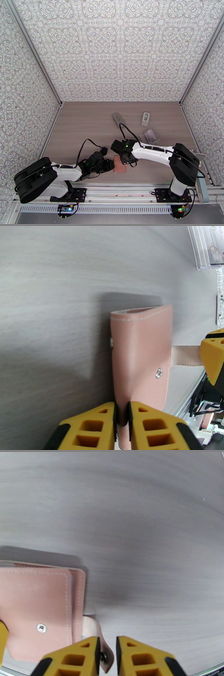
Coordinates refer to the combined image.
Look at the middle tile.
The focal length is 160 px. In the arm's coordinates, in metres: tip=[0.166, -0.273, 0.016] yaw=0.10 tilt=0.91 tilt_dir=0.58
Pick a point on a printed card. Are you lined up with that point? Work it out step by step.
Printed card: pixel (215, 254)
Where the gripper would land if lowered straight down: (121, 409)
Gap right in the image ≈ 0.240 m
Gap up in the image ≈ 0.191 m
Image right, in the arm's axes = (cos(yaw), sin(yaw)) = (cos(0.10), sin(0.10)) = (0.995, 0.100)
Image up, in the arm's axes = (-sin(yaw), cos(yaw)) = (-0.100, 0.995)
Move = gap right · image right + gap up · image up = 0.240 · (0.995, 0.100) + 0.191 · (-0.100, 0.995) = (0.220, 0.214) m
New position = tip + move = (0.166, -0.273) + (0.220, 0.214) = (0.386, -0.059) m
Length of the move = √(0.220² + 0.214²) = 0.307 m
Lined up (within 0.02 m)? 0.307 ≥ 0.02, so no
